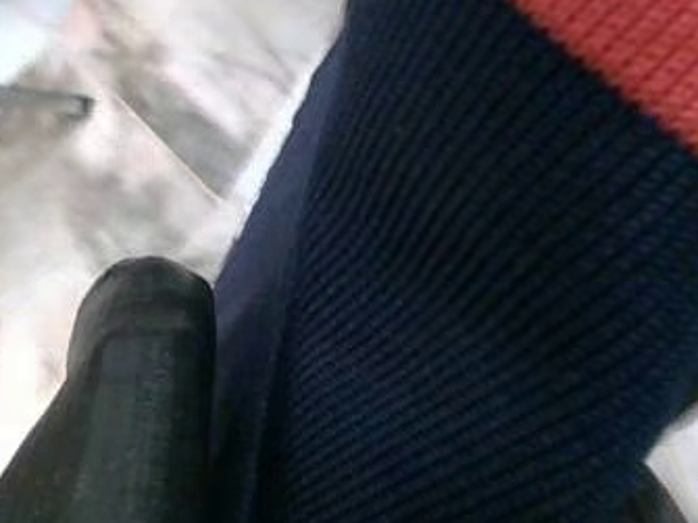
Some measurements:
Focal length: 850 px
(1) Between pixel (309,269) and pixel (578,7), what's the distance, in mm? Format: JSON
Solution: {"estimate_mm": 26}
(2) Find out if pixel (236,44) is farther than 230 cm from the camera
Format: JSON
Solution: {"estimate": false}
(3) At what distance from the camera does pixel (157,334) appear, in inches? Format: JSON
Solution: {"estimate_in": 2.8}
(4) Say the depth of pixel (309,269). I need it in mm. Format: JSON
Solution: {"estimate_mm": 63}
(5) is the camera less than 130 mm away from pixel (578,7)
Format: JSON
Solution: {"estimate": true}
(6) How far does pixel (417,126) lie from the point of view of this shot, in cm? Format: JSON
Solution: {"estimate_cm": 5.9}
